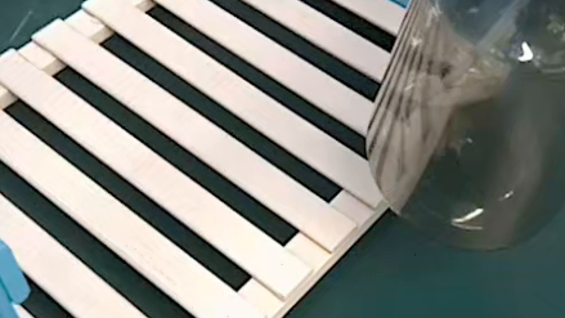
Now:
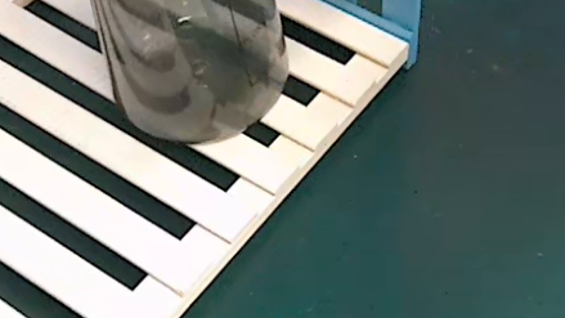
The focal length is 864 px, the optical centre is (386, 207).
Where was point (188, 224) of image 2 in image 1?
[291, 231]
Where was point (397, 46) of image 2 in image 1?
hidden
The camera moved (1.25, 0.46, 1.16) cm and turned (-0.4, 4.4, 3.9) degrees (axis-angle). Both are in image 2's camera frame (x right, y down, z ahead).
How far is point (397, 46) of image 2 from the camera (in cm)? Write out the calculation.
Same point in image 1: hidden, so can't triangulate
Depth: about 42.4 cm
